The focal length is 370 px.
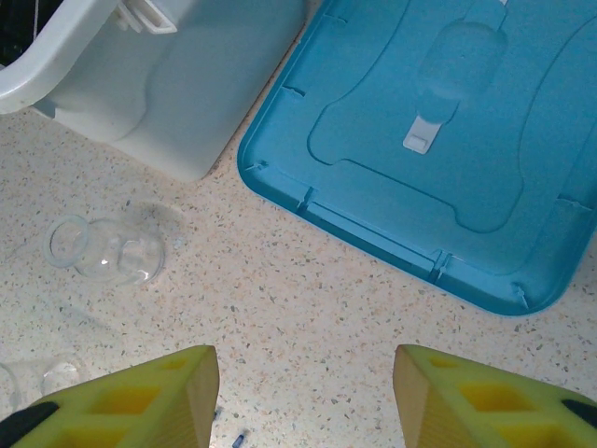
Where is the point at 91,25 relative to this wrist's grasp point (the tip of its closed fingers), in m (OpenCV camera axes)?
(-0.082, -0.113, 0.048)

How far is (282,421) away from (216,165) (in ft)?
0.665

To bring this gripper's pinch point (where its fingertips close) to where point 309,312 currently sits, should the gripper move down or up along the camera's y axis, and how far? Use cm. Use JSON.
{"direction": "down", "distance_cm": 2.6}

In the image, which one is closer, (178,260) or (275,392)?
(275,392)

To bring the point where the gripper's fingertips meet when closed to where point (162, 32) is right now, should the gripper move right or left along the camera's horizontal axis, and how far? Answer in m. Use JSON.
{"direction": "left", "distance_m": 0.062}

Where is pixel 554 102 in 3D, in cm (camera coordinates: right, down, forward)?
(18.1, -8.9, 25.6)

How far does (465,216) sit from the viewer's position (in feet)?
0.825

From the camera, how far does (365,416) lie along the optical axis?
239 millimetres

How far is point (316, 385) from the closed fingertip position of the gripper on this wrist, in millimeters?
174

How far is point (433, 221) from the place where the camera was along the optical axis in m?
0.255

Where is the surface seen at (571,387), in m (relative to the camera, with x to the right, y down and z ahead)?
(0.165, 0.097, 0.219)

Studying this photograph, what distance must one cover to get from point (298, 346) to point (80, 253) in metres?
0.155

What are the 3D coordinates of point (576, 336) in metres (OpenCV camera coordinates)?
(0.172, 0.068, 0.225)

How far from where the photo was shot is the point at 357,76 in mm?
293

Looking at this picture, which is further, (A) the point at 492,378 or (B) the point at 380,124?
(B) the point at 380,124

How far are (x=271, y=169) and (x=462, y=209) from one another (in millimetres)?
145

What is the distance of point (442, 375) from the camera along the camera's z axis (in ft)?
0.235

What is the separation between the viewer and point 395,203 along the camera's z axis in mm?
263

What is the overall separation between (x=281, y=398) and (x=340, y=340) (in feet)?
0.189

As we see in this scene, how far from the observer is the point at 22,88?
134mm

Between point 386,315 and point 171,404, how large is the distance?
0.207 m

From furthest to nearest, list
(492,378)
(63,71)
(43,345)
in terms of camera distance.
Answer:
(43,345) → (63,71) → (492,378)

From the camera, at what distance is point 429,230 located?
0.254 meters

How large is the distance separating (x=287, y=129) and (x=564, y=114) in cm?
20.0

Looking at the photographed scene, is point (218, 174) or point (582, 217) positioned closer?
point (582, 217)

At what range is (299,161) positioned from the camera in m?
0.287

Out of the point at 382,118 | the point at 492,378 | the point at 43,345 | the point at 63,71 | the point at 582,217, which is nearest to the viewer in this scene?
the point at 492,378
